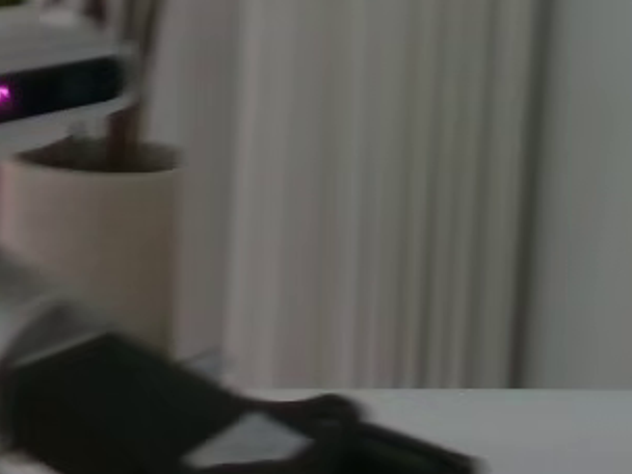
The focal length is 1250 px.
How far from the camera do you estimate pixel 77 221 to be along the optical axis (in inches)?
83.11

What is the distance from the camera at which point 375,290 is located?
5.831 feet

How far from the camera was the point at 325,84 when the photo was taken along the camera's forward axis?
1678 mm

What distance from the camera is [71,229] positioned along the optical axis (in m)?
2.119

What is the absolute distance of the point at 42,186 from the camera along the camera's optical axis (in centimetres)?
209.9

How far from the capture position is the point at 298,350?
1.778 metres

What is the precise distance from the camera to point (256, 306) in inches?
69.36

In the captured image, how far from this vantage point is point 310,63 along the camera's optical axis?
5.467 feet

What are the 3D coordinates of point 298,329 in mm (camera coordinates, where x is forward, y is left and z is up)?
(1772, 24, -128)

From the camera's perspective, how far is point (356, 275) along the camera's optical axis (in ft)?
5.792

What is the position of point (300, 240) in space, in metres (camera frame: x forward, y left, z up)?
(1.741, 0.021, -0.004)
